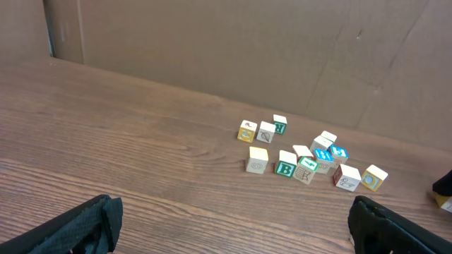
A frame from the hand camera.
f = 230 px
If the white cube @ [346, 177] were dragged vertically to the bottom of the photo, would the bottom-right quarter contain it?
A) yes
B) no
A)
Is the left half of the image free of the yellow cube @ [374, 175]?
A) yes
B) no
A)
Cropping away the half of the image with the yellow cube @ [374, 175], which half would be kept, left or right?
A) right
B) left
B)
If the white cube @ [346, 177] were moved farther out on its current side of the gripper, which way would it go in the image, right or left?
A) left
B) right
B)
